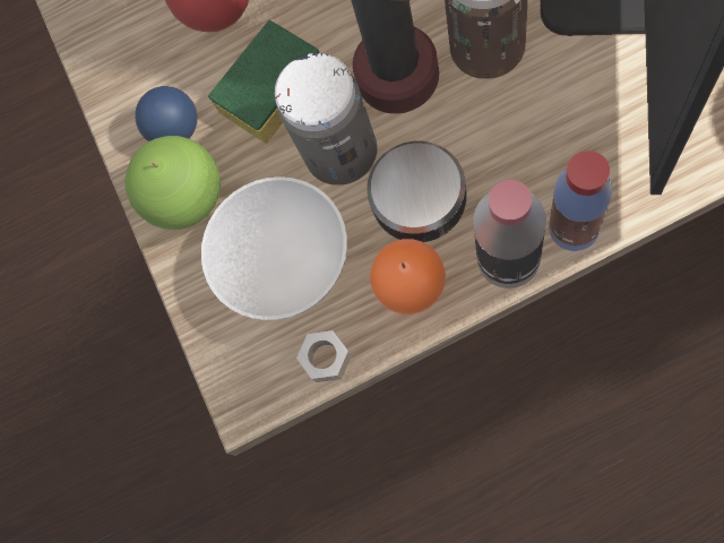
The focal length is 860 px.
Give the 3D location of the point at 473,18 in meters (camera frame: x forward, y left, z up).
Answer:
(0.691, -0.090, 0.204)

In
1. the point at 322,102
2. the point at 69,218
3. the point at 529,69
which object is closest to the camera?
the point at 322,102

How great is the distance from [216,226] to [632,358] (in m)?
0.956

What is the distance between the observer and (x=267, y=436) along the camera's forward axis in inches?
29.34

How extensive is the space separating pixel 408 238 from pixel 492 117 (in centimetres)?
14.1

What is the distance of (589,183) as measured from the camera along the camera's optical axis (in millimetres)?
613

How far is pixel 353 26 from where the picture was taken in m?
0.826

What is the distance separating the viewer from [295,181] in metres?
0.740

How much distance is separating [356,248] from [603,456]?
0.856 meters

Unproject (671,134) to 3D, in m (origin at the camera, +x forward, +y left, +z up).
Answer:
(0.576, -0.208, 0.092)

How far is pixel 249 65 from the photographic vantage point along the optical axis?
0.792 m

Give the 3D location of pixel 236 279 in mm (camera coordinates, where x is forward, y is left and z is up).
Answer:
(758, 110, -7)

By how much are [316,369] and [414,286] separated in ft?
0.361

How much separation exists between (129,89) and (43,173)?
1.007 meters

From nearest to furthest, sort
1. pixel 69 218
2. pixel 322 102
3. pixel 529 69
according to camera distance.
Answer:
1. pixel 322 102
2. pixel 529 69
3. pixel 69 218

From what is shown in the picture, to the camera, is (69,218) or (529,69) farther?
(69,218)

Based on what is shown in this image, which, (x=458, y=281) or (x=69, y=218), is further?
(x=69, y=218)

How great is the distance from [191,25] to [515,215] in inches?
15.43

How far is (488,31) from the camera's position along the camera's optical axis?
27.77 inches

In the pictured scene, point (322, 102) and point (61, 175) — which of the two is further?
point (61, 175)

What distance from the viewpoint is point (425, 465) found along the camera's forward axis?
147.9cm

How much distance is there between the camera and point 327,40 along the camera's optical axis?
0.826 m

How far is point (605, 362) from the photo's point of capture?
148.0 centimetres
